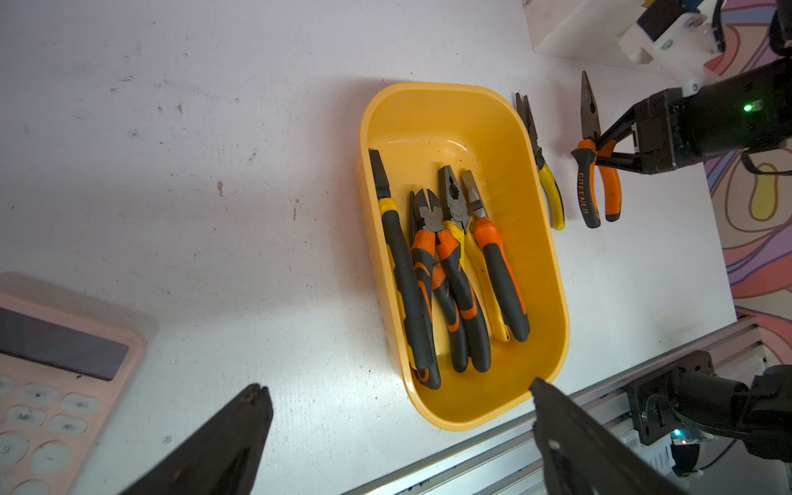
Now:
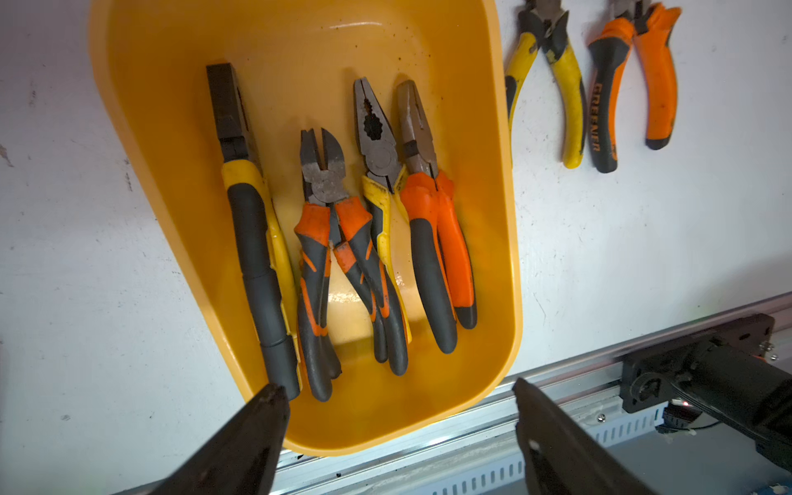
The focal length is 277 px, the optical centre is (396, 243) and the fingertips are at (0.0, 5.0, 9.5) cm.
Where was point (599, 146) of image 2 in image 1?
[587, 210]
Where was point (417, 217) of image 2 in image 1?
[488, 243]
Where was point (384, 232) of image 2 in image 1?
[462, 258]
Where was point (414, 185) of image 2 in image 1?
[483, 223]
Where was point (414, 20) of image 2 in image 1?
[469, 141]
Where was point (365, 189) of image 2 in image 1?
[450, 229]
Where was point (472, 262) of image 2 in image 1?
[519, 283]
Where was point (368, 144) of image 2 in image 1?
[451, 201]
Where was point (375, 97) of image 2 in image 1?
[454, 176]
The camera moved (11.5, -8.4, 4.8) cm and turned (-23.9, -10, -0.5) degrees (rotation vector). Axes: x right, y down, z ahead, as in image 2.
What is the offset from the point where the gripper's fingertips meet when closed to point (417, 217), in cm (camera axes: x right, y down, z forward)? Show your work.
Same point in image 1: (488, 243)
Lens distortion: small
Corrected for the turn = (488, 243) rotated by (23.9, 10, 0.5) degrees = (559, 116)
Disparity in x = 559 − 417 = 142 px
Pixels from centre = 559 − 396 = 163 px
Depth = (focal length × move right − pixels from centre × move ahead) / disparity = (277 × 11.5 − 163 × 4.8) / 142 = (3185.5 − 782.4) / 142 = 2403.1 / 142 = 16.9 cm
Right of the camera = (x − centre x) × depth / focal length = (417 − 396) × 16.9 / 277 = 1.3 cm
Down from the camera = (y − centre y) × depth / focal length = (217 − 243) × 16.9 / 277 = -1.6 cm
Offset = (right, down, depth) − fingertips = (1.3, -1.6, 16.9) − (0.0, 5.0, 9.5) = (1.3, -6.6, 7.4) cm
If I closed now, would that point be between the fingertips? no
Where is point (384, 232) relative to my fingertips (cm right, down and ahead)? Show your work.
Same point in image 1: (462, 258)
Lens distortion: small
Corrected for the turn = (462, 258) rotated by (23.9, 10, 0.5) degrees = (524, 135)
Disparity in x = 524 − 384 = 140 px
Pixels from centre = 524 − 396 = 128 px
Depth = (focal length × move right − pixels from centre × move ahead) / disparity = (277 × 11.5 − 128 × 4.8) / 140 = (3185.5 − 614.4) / 140 = 2571.1 / 140 = 18.4 cm
Right of the camera = (x − centre x) × depth / focal length = (384 − 396) × 18.4 / 277 = -0.8 cm
Down from the camera = (y − centre y) × depth / focal length = (232 − 243) × 18.4 / 277 = -0.7 cm
Offset = (right, down, depth) − fingertips = (-0.8, -0.7, 18.4) − (0.0, 5.0, 9.5) = (-0.8, -5.7, 8.9) cm
If I closed now, would that point be between the fingertips? no
